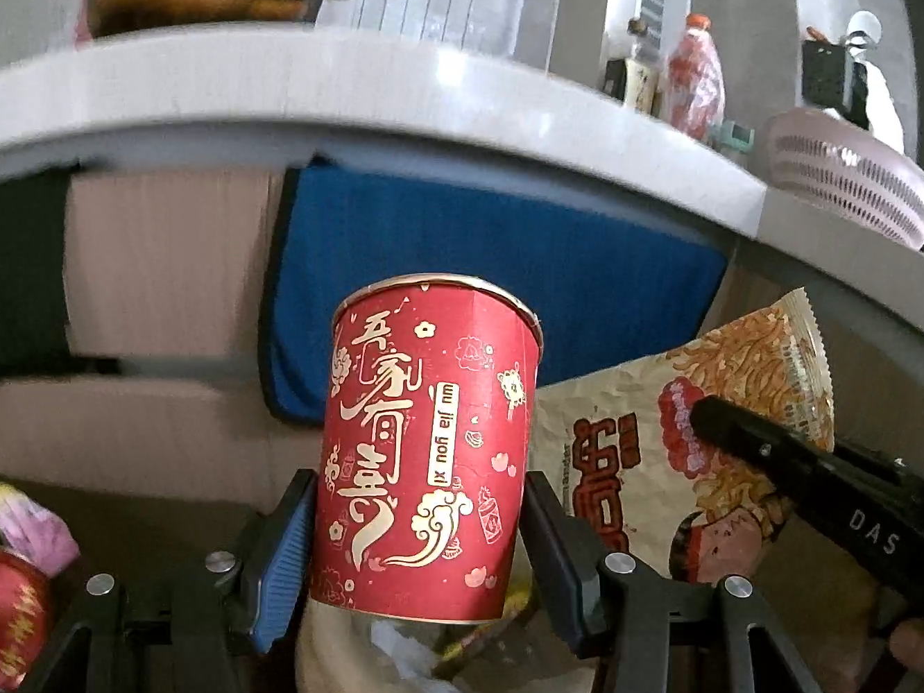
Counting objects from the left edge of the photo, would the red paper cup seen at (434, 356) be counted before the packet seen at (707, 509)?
Yes.
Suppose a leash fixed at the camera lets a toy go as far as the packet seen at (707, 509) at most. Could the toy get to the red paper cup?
Yes.
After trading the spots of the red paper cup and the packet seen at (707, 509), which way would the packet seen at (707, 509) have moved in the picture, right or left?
Left.
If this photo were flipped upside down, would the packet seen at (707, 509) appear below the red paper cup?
No.
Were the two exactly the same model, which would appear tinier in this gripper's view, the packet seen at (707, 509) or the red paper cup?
The packet.
